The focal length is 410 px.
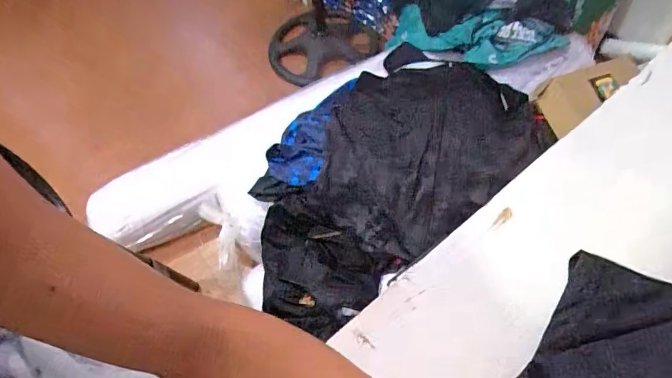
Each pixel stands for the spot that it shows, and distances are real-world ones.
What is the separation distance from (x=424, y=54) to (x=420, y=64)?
241mm

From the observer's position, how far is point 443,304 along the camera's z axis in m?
0.345

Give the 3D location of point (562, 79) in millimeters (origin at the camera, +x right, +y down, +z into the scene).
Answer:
(636, -308, 1152)

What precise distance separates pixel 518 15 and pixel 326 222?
1.068 metres

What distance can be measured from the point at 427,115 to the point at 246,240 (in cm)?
63.4

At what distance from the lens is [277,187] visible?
1.191 m

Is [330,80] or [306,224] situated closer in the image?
[306,224]

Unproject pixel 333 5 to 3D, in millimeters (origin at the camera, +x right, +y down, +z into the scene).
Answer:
(-14, -861, 1923)

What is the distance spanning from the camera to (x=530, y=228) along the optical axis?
0.368 meters

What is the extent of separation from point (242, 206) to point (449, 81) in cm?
74.1

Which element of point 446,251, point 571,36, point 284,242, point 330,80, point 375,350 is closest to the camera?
point 375,350

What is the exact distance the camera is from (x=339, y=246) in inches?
44.53

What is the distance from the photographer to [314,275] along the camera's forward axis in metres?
1.103

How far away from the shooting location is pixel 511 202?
0.384 metres

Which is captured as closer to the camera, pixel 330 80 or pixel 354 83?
pixel 354 83

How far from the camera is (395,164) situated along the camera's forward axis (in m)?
1.171

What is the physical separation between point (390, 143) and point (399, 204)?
0.183m

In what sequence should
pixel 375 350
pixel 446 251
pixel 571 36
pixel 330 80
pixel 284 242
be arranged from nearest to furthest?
pixel 375 350, pixel 446 251, pixel 284 242, pixel 571 36, pixel 330 80

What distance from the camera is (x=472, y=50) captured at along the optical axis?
1.425 meters

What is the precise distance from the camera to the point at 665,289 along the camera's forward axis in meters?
0.326

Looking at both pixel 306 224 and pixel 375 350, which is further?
pixel 306 224

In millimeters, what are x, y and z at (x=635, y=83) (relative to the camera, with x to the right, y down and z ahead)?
(319, -113, 436)

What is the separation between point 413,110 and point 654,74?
0.799 m
